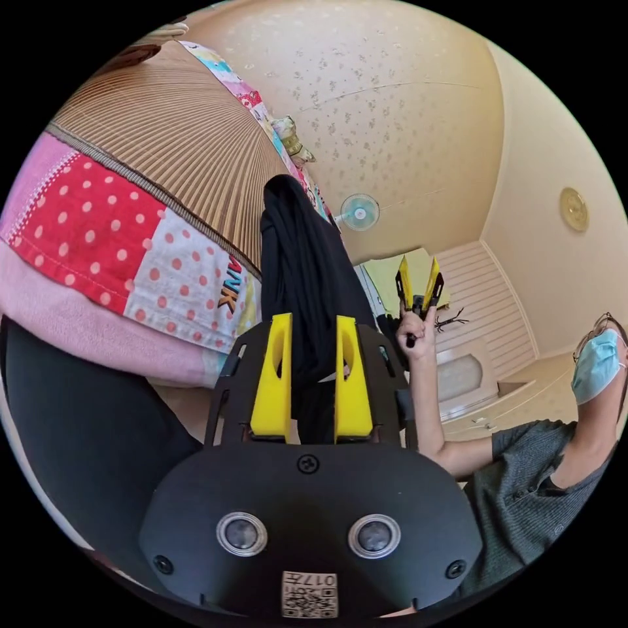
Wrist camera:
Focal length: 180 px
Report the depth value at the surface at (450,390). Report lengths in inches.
Close to 88.5in.

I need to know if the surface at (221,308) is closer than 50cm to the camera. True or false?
true

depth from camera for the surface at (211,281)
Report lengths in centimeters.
Its depth is about 17.4cm.

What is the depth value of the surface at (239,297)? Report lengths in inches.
Maybe 8.5in.

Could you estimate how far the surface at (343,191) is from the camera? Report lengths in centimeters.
I'd estimate 174.1cm.

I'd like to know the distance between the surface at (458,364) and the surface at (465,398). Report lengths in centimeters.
roughly 55.2cm

